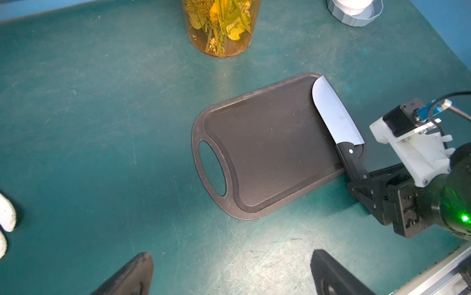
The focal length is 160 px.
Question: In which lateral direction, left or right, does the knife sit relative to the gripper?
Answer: Right, no doubt.

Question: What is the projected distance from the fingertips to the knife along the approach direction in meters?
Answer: That'd be 0.238 meters.

